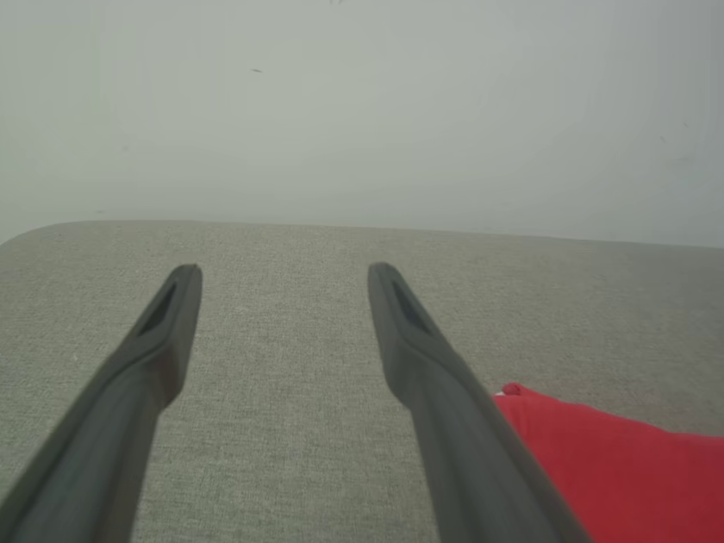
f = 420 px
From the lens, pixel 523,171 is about 68 cm away.
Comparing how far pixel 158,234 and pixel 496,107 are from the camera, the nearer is pixel 158,234.
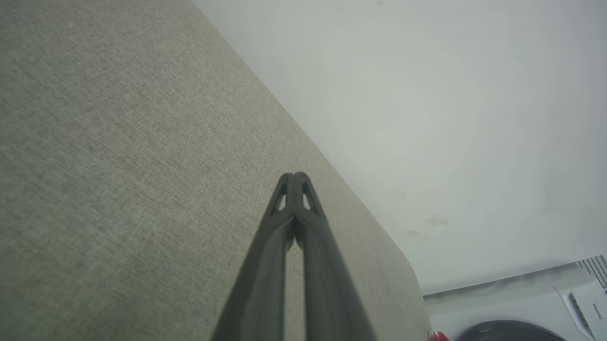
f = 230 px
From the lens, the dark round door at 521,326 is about 83 cm away.
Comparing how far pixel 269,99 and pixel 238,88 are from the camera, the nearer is pixel 238,88.
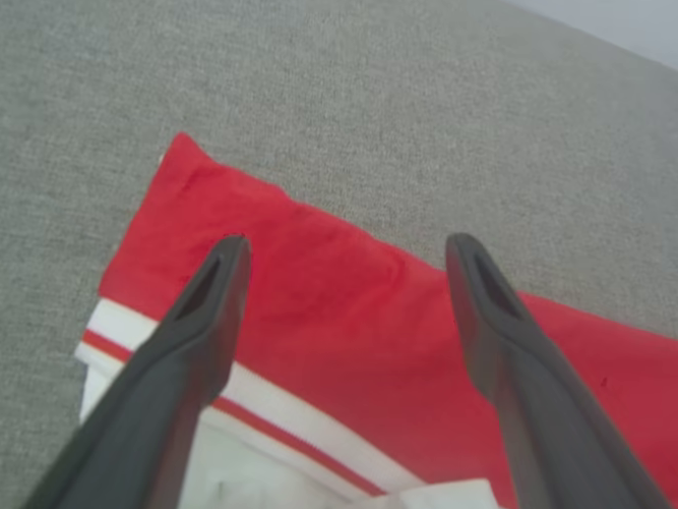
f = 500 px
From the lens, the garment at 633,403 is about 22 cm away.
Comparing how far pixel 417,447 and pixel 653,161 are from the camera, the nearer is pixel 417,447.
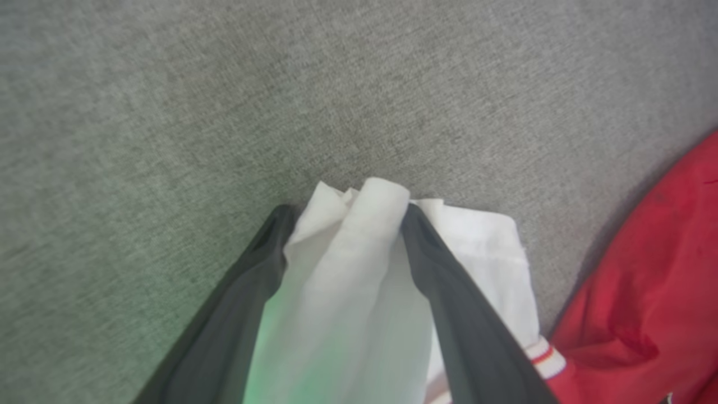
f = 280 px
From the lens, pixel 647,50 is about 11 cm away.
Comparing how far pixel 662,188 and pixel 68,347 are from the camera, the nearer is pixel 68,347.
